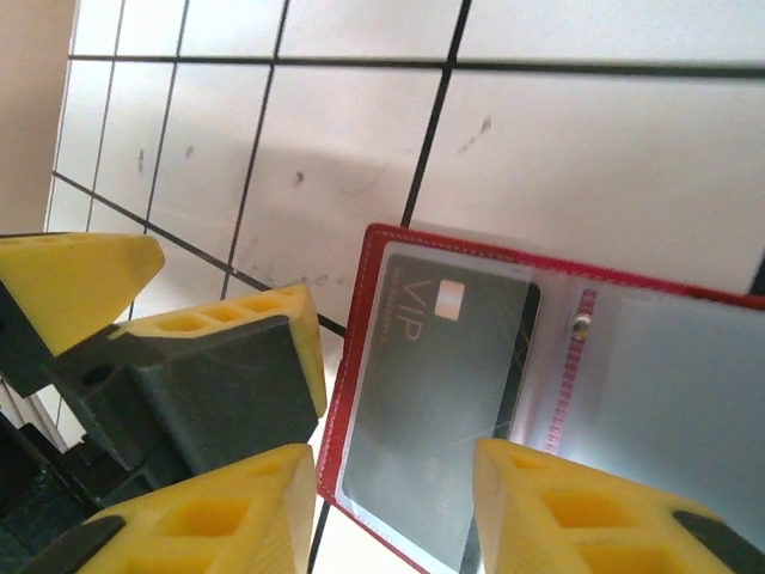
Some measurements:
(1) How long is the black VIP credit card at (452, 325), as best you can tell?
Solution: ~9.5 cm.
(2) depth from camera for the black VIP credit card at (452, 325)
Solution: ~14.1 cm.
